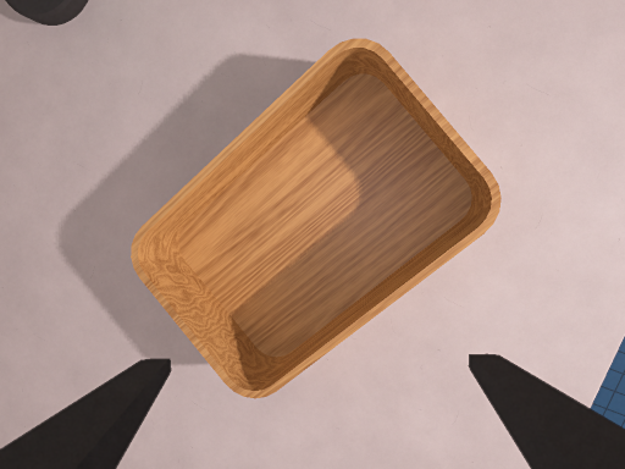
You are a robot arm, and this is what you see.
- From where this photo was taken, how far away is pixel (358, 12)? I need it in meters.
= 0.368
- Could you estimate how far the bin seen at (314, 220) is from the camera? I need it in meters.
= 0.390
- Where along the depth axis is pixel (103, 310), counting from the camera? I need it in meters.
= 0.440
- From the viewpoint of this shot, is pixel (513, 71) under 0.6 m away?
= yes
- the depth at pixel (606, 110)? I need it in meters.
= 0.344
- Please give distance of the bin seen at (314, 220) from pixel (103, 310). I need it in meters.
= 0.240
